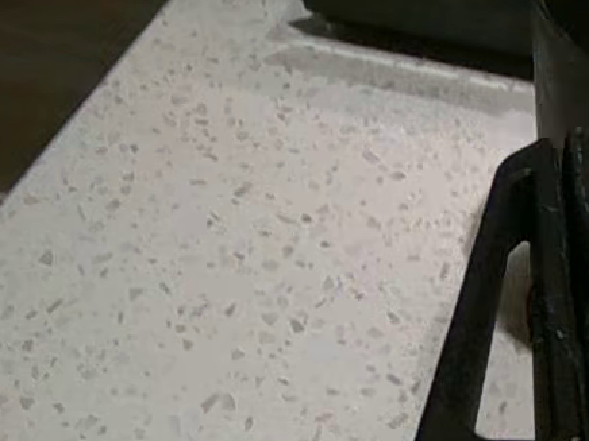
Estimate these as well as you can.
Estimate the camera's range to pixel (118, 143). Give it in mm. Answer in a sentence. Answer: Pixel (118, 143) appears at a camera distance of 306 millimetres.
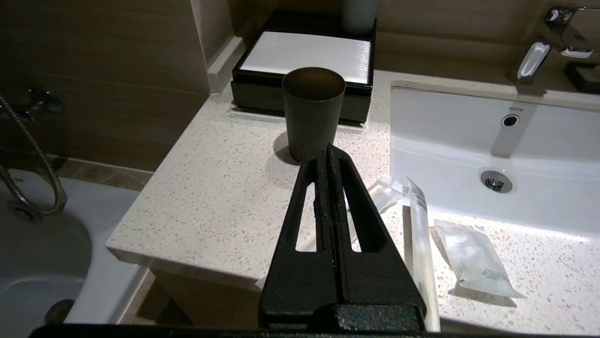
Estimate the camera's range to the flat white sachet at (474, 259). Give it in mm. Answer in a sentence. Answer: The flat white sachet at (474, 259) appears at a camera distance of 302 millimetres.
